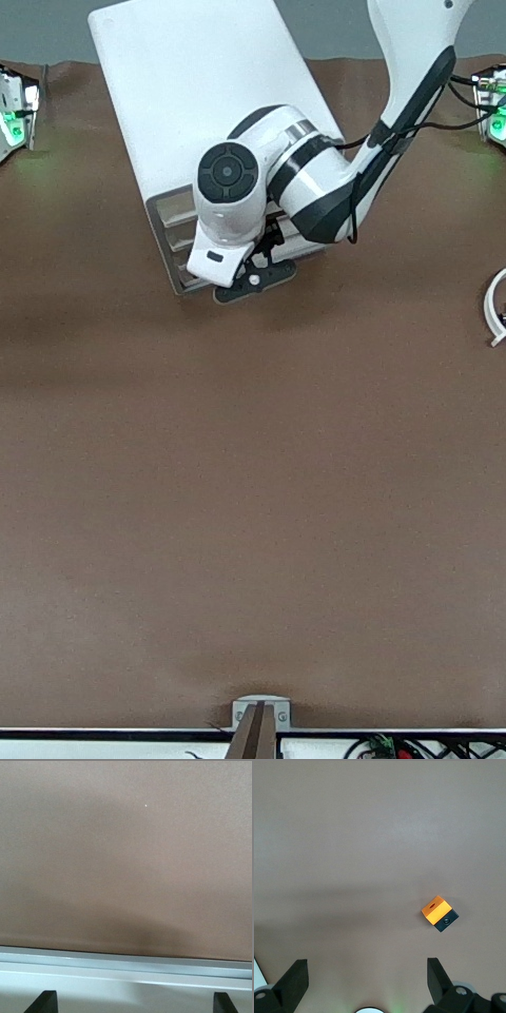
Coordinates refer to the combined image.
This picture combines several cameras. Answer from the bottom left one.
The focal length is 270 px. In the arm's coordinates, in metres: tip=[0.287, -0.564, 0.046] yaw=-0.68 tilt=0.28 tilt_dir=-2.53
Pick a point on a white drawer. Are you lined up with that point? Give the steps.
White drawer: pixel (102, 1012)
Where the gripper would land: (135, 1006)
Error right in the image ≈ -0.031 m
Error up in the image ≈ -0.030 m
Image right, in the arm's axes = (cos(yaw), sin(yaw)) = (cos(-0.68), sin(-0.68)) = (0.778, -0.629)
Image up, in the arm's axes = (-sin(yaw), cos(yaw)) = (0.629, 0.778)
Move = error right × image right + error up × image up = -0.031 × (0.778, -0.629) + (-0.030) × (0.629, 0.778) = (-0.043, -0.004) m
Goal = tip + move = (0.287, -0.564) + (-0.043, -0.004) = (0.244, -0.568) m
Distance to move = √((-0.043)² + (-0.004)²) = 0.043 m
Lined up (within 0.02 m)? 0.043 ≥ 0.02, so no
